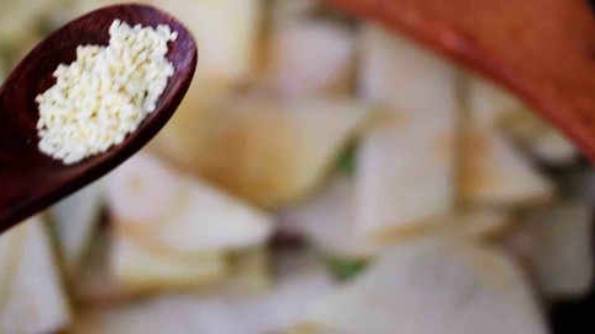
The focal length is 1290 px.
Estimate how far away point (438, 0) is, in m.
0.274
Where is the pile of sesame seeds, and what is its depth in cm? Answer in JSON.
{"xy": [104, 92], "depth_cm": 21.2}
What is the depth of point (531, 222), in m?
0.282
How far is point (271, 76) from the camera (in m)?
0.290
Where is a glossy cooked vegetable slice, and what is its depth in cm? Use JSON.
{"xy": [263, 143], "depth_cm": 27.3}
